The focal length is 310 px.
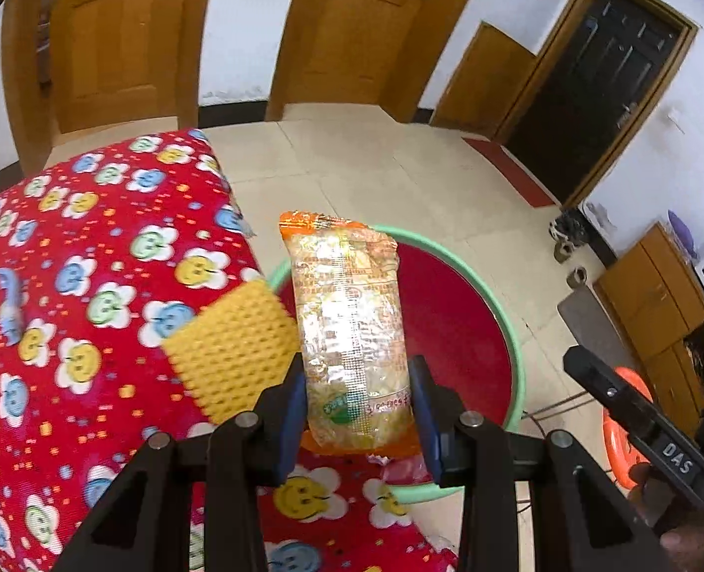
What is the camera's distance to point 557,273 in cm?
132.2

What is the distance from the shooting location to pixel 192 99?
104.6 centimetres

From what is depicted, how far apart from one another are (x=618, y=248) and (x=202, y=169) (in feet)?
7.739

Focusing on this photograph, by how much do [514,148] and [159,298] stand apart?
274.7cm

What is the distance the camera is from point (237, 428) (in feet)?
0.230

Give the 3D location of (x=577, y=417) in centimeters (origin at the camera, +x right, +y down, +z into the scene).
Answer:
(83.4, 49.5, 83.1)

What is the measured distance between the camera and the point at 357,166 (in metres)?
1.322

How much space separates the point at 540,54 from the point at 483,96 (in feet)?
2.144

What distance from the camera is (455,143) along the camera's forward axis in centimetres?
185.0

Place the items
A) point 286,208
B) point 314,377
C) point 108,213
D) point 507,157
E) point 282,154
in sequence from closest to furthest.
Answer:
point 314,377 → point 108,213 → point 286,208 → point 282,154 → point 507,157

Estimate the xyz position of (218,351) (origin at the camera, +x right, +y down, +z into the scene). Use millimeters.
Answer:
(-73, 36, 153)

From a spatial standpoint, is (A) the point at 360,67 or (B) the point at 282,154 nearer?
(B) the point at 282,154

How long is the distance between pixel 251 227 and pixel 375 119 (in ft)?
4.004

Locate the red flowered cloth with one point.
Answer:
(84, 303)

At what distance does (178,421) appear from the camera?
0.448 feet

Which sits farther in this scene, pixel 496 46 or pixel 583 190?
pixel 583 190

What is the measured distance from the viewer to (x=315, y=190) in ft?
3.742

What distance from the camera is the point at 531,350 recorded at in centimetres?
96.8

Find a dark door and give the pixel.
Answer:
(596,79)
